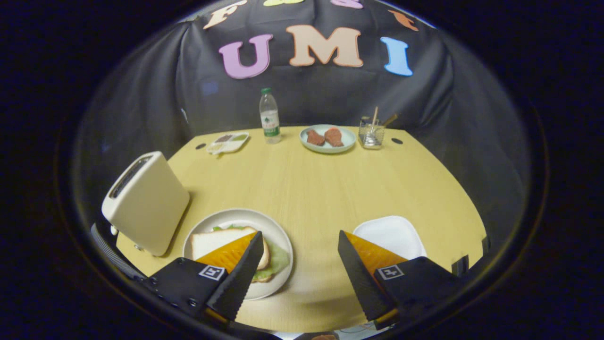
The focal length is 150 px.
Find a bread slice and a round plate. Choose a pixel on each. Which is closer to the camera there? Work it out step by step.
Bread slice: pixel (208, 241), depth: about 20.6 cm
Round plate: pixel (349, 137), depth: about 56.9 cm
Comparison: 20.6 < 56.9
Answer: bread slice
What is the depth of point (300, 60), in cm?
55.7
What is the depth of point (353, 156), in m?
0.491
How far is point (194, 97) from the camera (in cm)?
62.1
